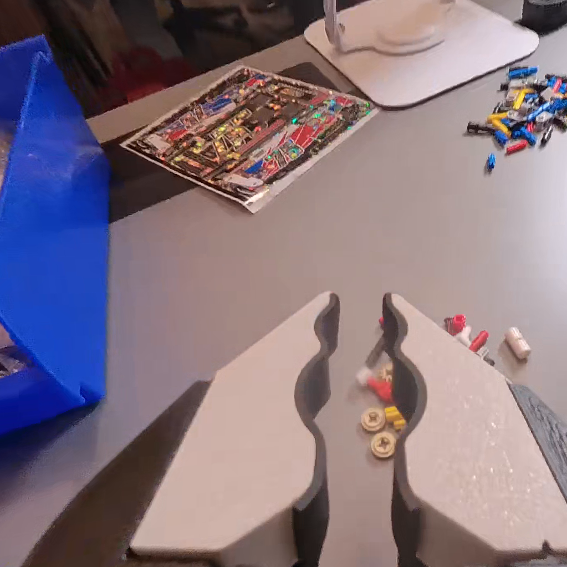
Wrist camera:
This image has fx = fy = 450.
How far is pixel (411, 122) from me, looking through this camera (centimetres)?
I'd say 38.4 cm.
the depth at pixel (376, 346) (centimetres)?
Looks like 24.6 cm.
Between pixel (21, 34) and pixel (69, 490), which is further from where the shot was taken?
That would be pixel (21, 34).
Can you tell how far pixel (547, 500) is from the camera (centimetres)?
Its depth is about 6.0 cm.
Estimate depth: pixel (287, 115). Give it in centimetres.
Estimated at 44.6 cm.
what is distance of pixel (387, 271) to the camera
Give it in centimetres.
About 28.6 cm.
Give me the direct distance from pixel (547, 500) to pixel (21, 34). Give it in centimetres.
~120.7 cm
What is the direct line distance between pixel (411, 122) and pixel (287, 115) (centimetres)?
~12.0 cm
